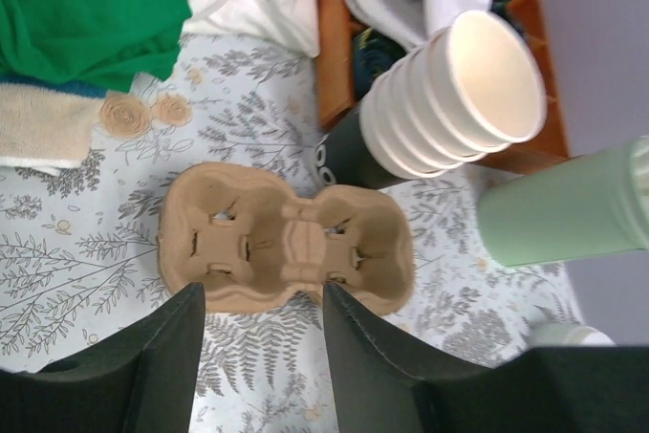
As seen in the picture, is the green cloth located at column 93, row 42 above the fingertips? yes
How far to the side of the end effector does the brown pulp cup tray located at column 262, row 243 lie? 0.5 cm left
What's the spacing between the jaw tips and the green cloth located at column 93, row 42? 19.9 cm
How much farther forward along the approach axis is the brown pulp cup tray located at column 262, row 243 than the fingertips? 12.2 cm
